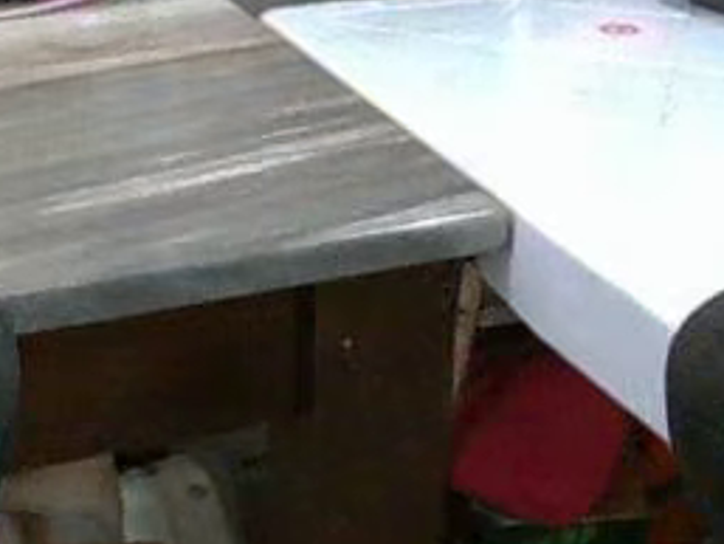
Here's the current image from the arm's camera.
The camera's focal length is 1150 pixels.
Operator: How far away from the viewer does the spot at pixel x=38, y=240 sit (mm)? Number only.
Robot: 400
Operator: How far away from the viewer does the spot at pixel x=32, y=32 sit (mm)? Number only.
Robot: 657
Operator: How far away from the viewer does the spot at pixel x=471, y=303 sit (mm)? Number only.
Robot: 463
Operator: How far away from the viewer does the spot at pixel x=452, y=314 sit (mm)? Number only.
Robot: 453
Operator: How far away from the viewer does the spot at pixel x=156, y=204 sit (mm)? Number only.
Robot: 431
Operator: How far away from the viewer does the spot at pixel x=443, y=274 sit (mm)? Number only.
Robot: 438
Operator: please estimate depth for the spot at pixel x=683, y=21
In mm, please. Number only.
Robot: 699
